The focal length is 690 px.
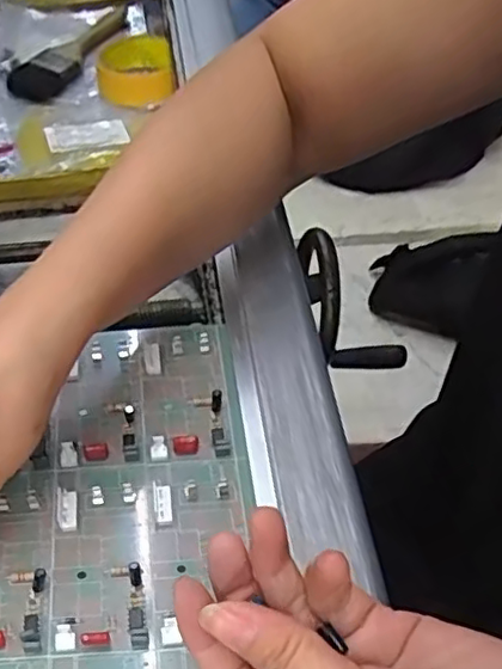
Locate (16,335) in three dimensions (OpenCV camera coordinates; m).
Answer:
(-0.093, 0.002, 0.271)

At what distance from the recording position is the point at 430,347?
739 mm

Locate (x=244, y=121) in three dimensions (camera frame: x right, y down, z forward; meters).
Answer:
(-0.007, -0.095, 0.371)

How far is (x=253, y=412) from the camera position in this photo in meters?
0.355

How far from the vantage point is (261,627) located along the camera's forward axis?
204 mm

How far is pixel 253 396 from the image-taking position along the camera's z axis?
36.2 cm

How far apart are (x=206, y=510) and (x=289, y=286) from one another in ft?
0.500

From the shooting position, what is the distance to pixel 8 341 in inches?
10.55

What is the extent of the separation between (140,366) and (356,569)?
163 mm

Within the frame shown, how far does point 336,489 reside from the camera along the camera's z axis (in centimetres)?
31.6

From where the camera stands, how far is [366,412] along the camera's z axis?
0.684 meters

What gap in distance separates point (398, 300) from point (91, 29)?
0.432 meters

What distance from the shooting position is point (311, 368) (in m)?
0.370

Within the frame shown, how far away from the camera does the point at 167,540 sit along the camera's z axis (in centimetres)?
30.2

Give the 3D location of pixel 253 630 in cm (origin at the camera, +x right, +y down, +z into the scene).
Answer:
(0.2, 9.2, 20.4)

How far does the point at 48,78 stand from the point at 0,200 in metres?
0.174
